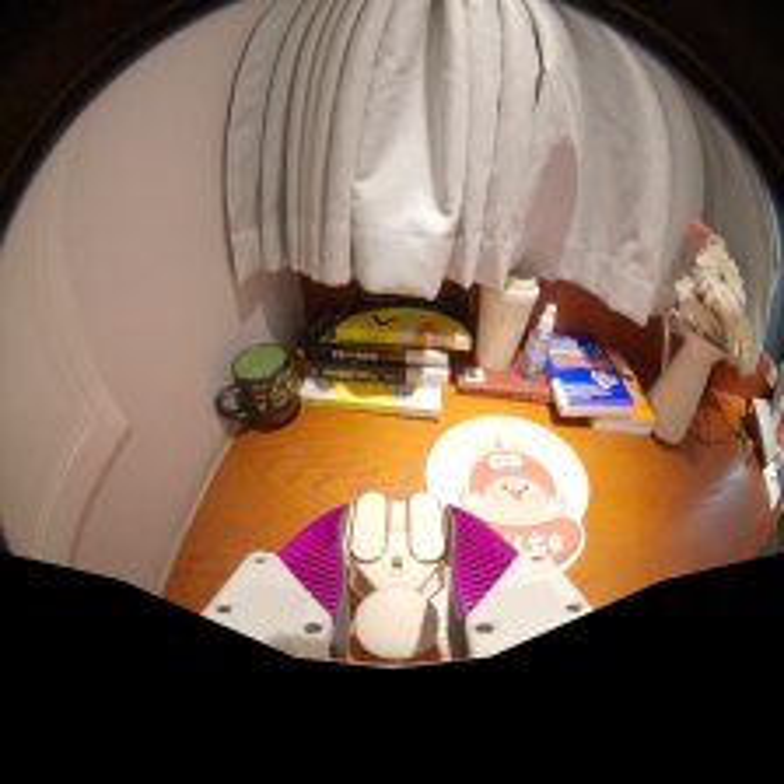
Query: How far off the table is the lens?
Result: Approx. 327mm
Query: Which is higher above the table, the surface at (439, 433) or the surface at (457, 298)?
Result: The surface at (457, 298)
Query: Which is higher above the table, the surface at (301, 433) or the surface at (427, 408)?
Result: The surface at (427, 408)
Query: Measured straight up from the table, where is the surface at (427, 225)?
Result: Approx. 268mm
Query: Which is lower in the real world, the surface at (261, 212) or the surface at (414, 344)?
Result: The surface at (414, 344)
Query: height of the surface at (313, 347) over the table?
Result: Approx. 66mm
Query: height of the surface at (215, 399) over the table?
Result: Approx. 76mm
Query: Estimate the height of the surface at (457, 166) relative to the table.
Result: Approx. 335mm
